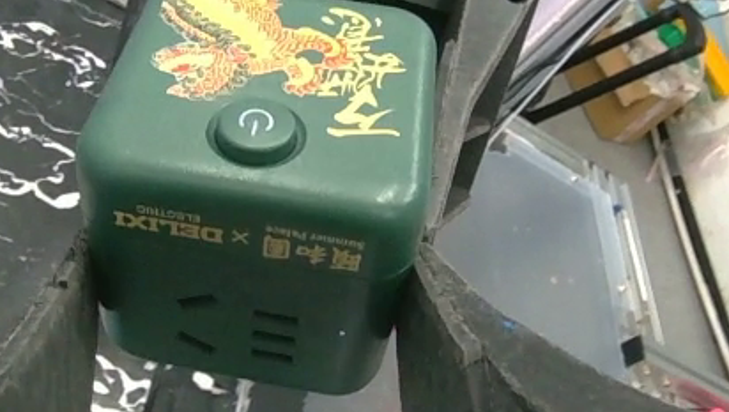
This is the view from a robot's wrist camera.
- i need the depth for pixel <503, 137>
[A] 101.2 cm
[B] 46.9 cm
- [A]
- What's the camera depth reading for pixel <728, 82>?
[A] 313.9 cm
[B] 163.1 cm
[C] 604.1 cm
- [A]
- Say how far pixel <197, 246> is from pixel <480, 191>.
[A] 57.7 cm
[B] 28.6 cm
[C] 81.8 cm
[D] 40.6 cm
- [C]
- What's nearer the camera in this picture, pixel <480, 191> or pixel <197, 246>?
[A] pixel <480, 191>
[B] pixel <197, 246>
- [B]
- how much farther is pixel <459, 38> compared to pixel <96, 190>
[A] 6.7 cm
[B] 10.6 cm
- [A]
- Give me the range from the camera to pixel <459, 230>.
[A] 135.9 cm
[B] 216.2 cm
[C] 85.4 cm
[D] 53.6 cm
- [C]
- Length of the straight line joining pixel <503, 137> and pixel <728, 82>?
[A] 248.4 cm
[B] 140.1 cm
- [A]
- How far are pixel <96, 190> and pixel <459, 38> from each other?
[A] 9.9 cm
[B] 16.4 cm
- [A]
